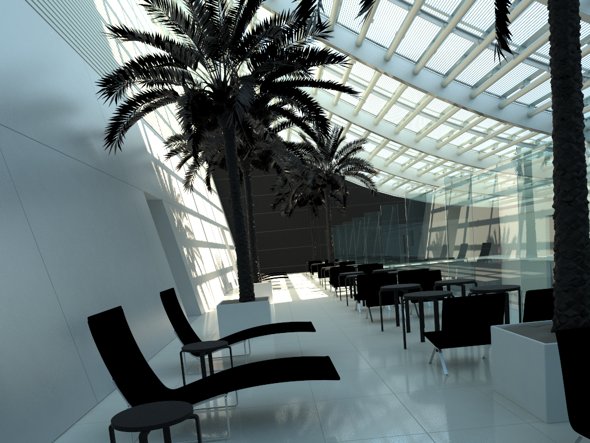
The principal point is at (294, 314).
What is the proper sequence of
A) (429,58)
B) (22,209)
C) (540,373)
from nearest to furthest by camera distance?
1. (540,373)
2. (22,209)
3. (429,58)

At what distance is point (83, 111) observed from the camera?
29.2 ft

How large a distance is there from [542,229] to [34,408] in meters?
6.33

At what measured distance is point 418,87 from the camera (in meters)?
15.4

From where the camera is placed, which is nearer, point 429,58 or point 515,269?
point 515,269

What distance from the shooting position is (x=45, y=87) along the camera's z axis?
24.1 feet

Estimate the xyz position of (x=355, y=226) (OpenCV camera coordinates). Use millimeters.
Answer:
(2475, -3618, 20649)

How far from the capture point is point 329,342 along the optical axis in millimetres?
8218

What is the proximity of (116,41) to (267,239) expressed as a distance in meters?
20.5

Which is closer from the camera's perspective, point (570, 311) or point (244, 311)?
point (570, 311)

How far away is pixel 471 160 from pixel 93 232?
18.5m

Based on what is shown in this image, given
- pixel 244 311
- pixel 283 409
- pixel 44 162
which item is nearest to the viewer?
pixel 283 409

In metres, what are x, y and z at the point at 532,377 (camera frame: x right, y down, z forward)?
(1.97, 0.52, 4.17)

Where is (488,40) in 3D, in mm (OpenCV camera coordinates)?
(4631, -6581, 12035)

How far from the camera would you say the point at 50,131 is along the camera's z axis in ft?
23.0

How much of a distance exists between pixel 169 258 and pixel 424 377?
31.7ft

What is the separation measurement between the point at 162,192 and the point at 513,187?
9391 mm

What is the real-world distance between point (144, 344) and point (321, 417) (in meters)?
4.44

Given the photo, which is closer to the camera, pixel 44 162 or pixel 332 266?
pixel 44 162

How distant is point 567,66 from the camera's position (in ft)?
13.7

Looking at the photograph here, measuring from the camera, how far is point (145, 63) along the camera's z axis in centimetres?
926

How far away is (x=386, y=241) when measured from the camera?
595 inches

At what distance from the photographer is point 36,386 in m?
4.61
